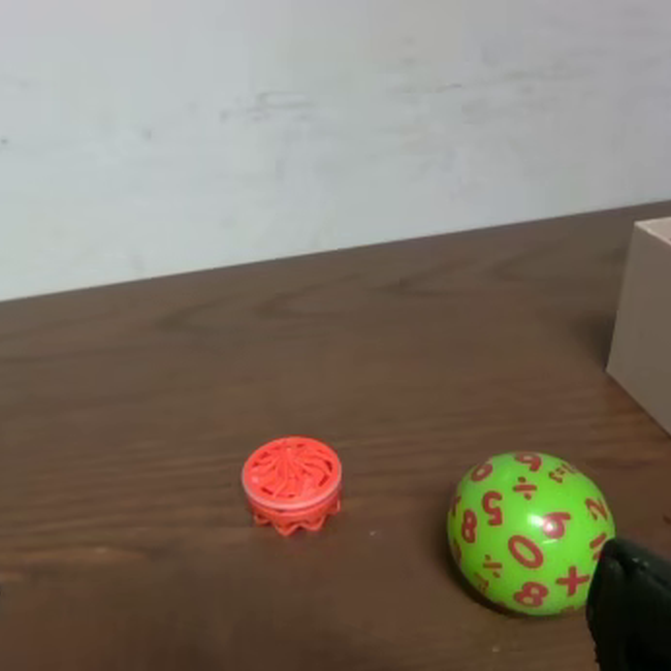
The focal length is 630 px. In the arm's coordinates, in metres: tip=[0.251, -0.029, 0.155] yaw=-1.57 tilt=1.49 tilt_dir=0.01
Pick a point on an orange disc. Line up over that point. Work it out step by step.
Orange disc: pixel (289, 474)
Going straight down, the gripper lands: below the picture
Gap right in the picture ≈ -0.009 m
Gap up in the picture ≈ 0.179 m
Picture right, in the arm's axes = (cos(yaw), sin(yaw)) = (cos(-1.57), sin(-1.57)) = (0.001, -1.000)
Picture up, in the arm's axes = (-sin(yaw), cos(yaw)) = (1.000, 0.001)
Move = gap right × picture right + gap up × picture up = -0.009 × (0.001, -1.000) + 0.179 × (1.000, 0.001) = (0.179, 0.009) m
Target = tip + move = (0.251, -0.029) + (0.179, 0.009) = (0.430, -0.020) m
Length of the move = √(0.179² + 0.009²) = 0.179 m
Lined up already (within 0.02 m)? 0.179 ≥ 0.02, so no
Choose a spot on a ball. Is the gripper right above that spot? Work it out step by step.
Ball: pixel (532, 526)
Going straight down, the gripper lands: below the picture
Gap right in the picture ≈ 0.084 m
Gap up in the picture ≈ 0.103 m
Picture right, in the arm's axes = (cos(yaw), sin(yaw)) = (cos(-1.57), sin(-1.57)) = (0.001, -1.000)
Picture up, in the arm's axes = (-sin(yaw), cos(yaw)) = (1.000, 0.001)
Move = gap right × picture right + gap up × picture up = 0.084 × (0.001, -1.000) + 0.103 × (1.000, 0.001) = (0.103, -0.084) m
Target = tip + move = (0.251, -0.029) + (0.103, -0.084) = (0.354, -0.113) m
Length of the move = √(0.103² + (-0.084)²) = 0.133 m
Lined up (within 0.02 m)? 0.133 ≥ 0.02, so no
